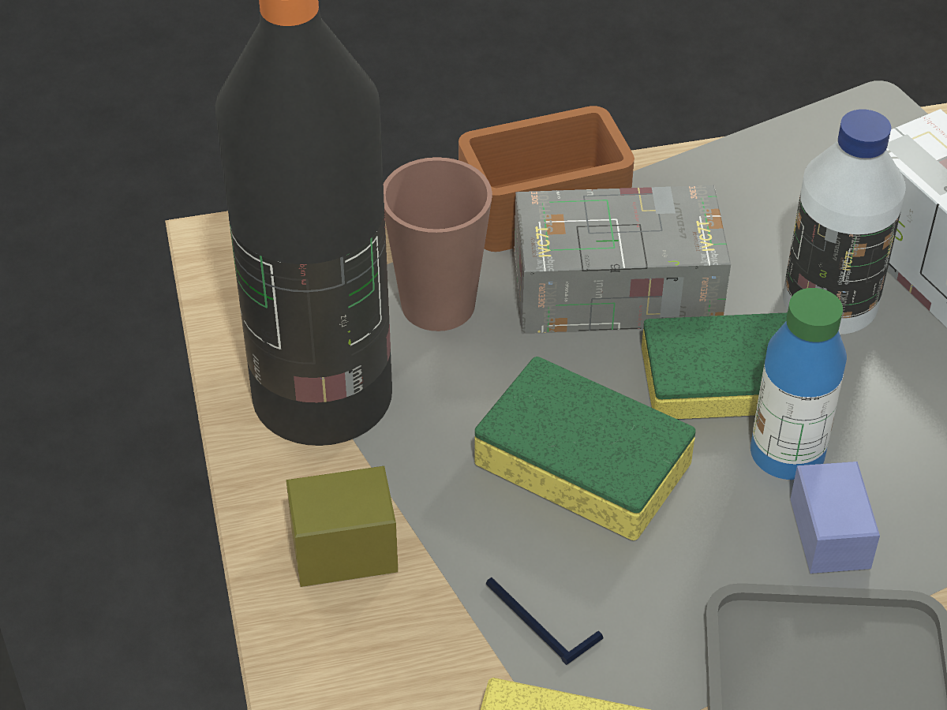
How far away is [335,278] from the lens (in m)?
1.041

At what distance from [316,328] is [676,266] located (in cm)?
24.3

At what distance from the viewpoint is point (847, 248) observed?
3.774ft

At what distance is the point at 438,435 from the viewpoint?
1148mm

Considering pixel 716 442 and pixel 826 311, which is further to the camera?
pixel 716 442

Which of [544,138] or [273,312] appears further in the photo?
[544,138]

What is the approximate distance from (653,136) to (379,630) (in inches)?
63.67

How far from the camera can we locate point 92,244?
242.2 centimetres

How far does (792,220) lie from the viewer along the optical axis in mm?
1280

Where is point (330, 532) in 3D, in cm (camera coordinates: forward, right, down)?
(103.7, -8.0, 9.9)

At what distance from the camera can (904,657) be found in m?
1.035

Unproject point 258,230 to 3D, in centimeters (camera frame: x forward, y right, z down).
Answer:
(101.8, -11.7, -6.8)

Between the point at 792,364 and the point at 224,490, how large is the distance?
34.4 centimetres

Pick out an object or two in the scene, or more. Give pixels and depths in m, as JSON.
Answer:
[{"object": "cup", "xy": [437, 255], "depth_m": 1.146}]

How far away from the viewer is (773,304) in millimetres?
1225

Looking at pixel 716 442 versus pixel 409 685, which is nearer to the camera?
pixel 409 685

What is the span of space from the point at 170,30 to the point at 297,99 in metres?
1.836

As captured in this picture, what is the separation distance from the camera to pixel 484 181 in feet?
3.807
